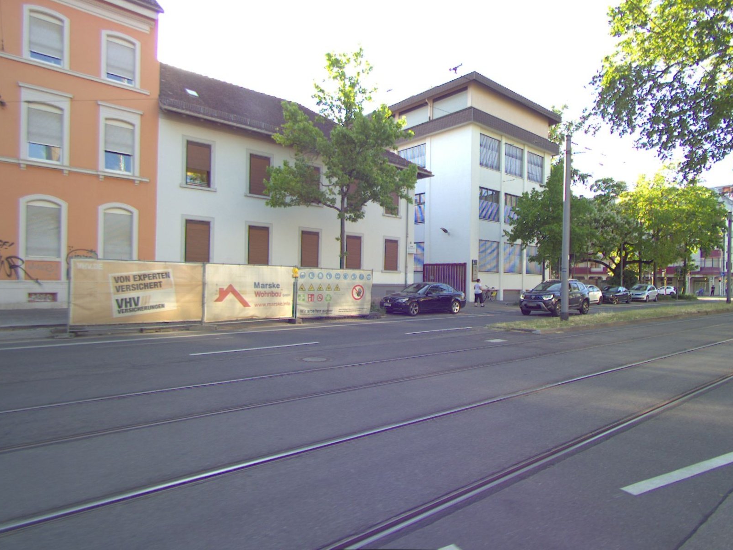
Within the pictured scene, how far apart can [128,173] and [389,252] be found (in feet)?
46.3

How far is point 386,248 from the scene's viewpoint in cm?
2694

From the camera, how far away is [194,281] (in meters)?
13.8

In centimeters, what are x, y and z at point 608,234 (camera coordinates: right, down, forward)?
(2360, -381, 4292)

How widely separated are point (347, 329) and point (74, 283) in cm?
708

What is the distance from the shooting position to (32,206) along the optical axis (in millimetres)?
16526

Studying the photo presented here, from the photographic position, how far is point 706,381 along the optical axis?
6546mm

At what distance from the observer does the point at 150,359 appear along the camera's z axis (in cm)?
804

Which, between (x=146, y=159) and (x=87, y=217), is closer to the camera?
(x=87, y=217)

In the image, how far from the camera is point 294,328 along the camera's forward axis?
1312 centimetres

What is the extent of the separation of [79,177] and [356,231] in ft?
42.6

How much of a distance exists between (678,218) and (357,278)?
43084mm

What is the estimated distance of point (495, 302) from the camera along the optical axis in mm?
28134

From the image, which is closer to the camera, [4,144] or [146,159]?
[4,144]

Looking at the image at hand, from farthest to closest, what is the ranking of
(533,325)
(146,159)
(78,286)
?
(146,159), (533,325), (78,286)

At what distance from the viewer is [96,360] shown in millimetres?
7940

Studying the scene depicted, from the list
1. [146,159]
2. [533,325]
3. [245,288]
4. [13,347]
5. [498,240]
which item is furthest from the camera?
[498,240]

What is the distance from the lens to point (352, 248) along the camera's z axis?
994 inches

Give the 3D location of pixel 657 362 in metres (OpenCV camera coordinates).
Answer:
(5.43, 1.57, 8.17)

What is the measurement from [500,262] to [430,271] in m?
5.42

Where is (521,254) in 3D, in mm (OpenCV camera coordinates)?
(12642, -1577, 36139)

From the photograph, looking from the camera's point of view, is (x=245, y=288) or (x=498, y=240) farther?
(x=498, y=240)

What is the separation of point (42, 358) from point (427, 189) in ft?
96.9
